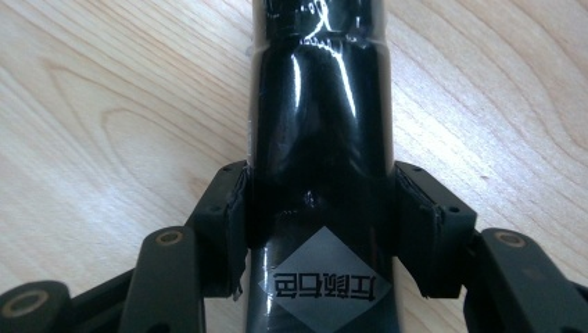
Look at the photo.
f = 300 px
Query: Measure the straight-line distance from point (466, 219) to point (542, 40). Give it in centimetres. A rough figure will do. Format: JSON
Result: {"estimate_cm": 8}
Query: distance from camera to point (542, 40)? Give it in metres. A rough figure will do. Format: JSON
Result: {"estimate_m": 0.11}
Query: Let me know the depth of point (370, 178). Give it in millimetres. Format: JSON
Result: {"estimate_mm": 77}
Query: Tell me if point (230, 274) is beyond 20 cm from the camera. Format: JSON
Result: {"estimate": false}
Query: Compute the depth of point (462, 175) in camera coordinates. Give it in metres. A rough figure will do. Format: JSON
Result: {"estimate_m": 0.11}
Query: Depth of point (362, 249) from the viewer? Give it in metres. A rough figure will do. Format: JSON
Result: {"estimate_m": 0.08}
